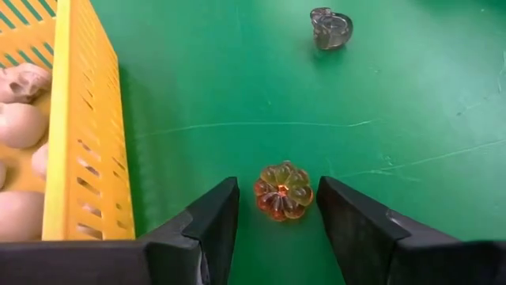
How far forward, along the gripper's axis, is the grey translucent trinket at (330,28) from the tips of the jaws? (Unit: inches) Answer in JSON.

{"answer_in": 2.1}

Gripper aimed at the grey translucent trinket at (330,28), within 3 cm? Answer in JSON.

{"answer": false}

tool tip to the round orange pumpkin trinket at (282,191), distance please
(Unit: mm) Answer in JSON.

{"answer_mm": 2}

